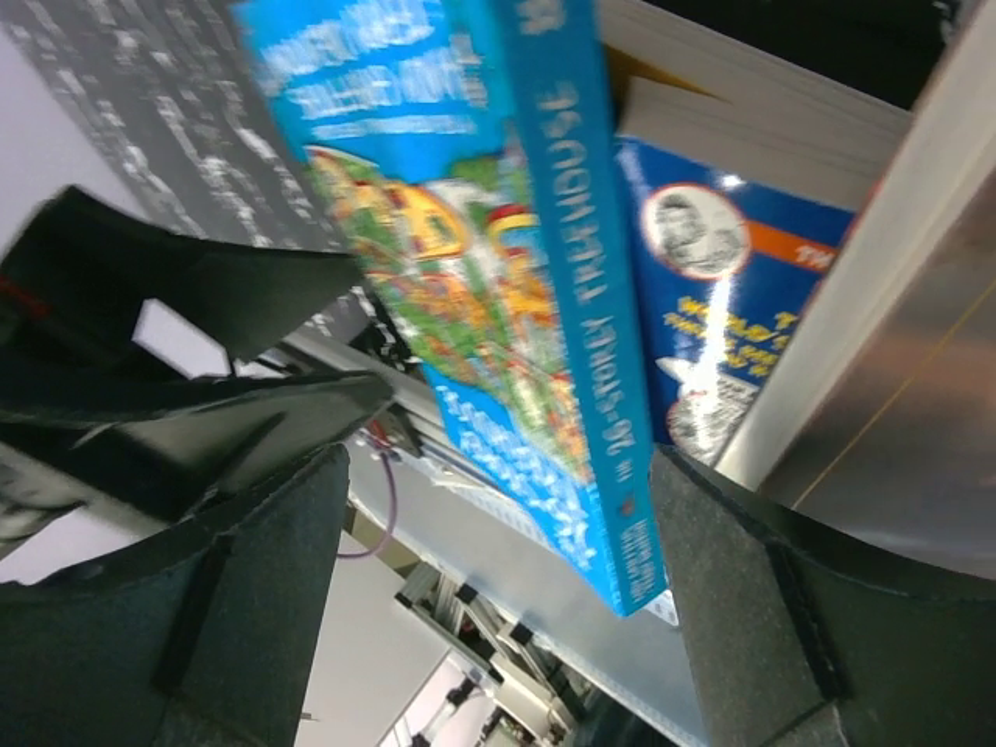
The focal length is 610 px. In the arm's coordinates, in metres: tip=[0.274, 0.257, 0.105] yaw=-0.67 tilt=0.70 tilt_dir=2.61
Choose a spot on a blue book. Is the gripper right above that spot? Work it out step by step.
Blue book: at (447, 123)
Spot straight below the gripper: (553, 397)
Error right in the image: about -0.040 m
Error up in the image: about 0.057 m
Image right, in the arm's axes = (cos(yaw), sin(yaw)) = (cos(-0.67), sin(-0.67)) = (0.784, -0.621)
Image up, in the arm's axes = (-sin(yaw), cos(yaw)) = (0.621, 0.784)
Move = error right * image right + error up * image up = -0.040 * (0.784, -0.621) + 0.057 * (0.621, 0.784) = (0.004, 0.070) m
New position = tip + move = (0.274, 0.257) + (0.004, 0.070) = (0.278, 0.327) m
Length of the move = sqrt(0.004^2 + 0.070^2) = 0.070 m
Lined up (within 0.02 m)? 0.070 >= 0.02, so no
